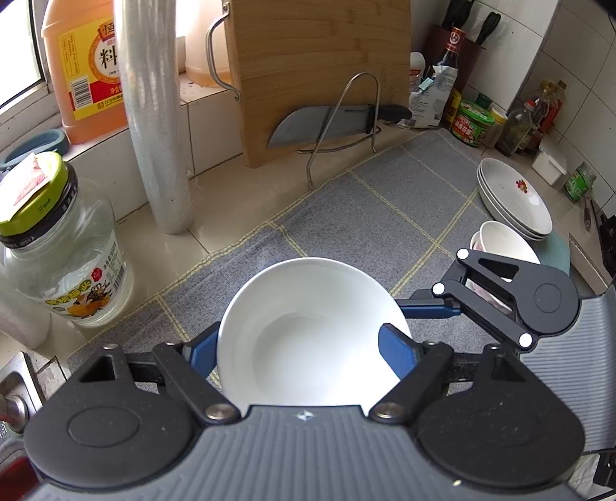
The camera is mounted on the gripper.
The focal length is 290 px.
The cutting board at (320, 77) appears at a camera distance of 11.2 inches.
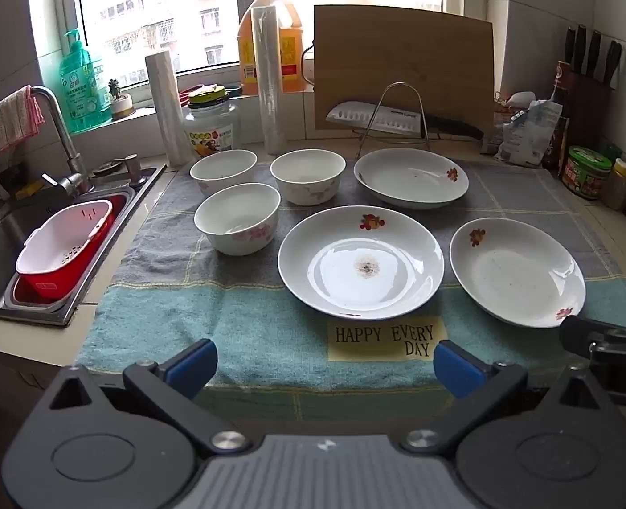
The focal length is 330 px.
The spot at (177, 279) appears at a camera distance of 15.2 inches.
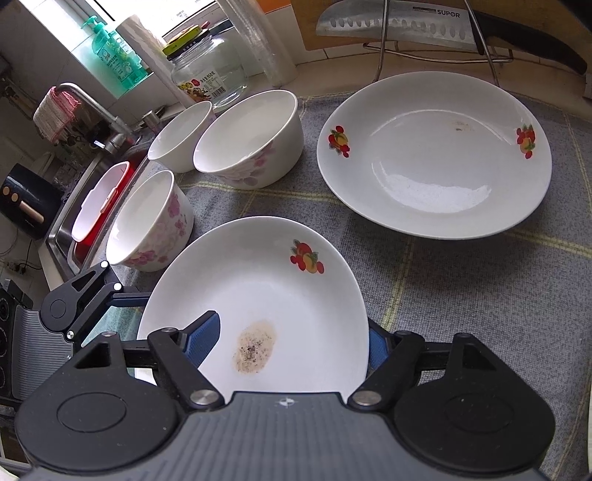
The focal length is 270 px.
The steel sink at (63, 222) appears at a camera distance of 29.3 inches.
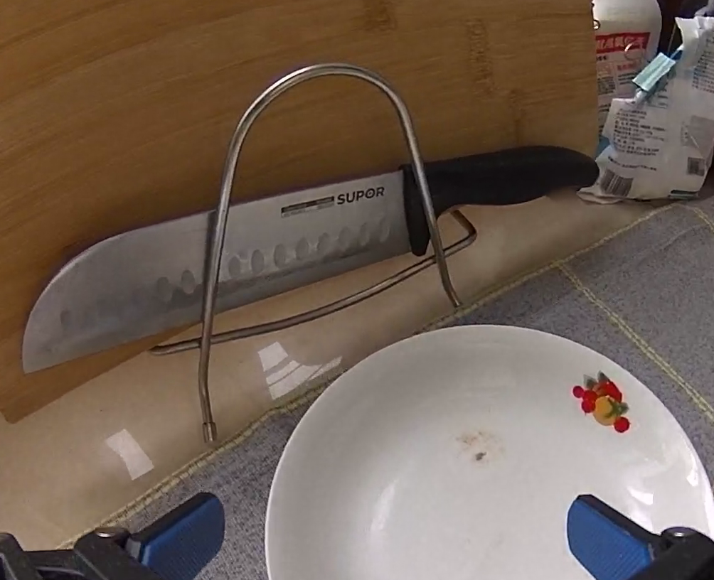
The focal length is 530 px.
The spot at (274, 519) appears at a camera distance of 6.9 inches.
